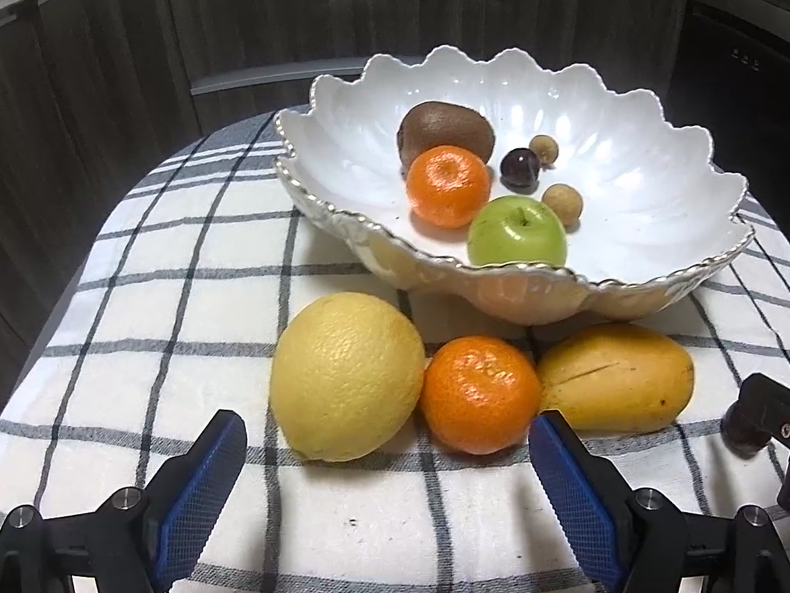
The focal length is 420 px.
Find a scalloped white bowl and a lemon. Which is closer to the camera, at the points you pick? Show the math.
Scalloped white bowl: pixel (659, 227), depth ≈ 22.2 cm
Lemon: pixel (349, 364), depth ≈ 13.1 cm
Depths: 13.1 < 22.2
Answer: lemon
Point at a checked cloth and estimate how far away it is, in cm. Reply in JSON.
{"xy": [405, 583], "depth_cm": 12.1}
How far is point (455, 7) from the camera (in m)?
0.60
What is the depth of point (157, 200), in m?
0.29
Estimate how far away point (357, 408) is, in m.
0.13
